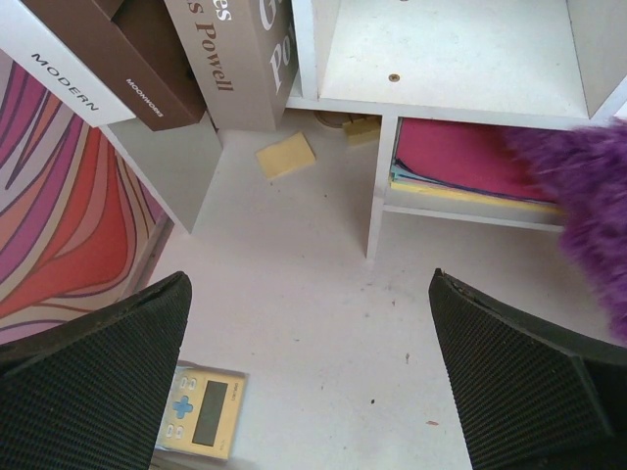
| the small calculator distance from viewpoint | 38.9 cm |
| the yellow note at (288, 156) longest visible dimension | 7.6 cm |
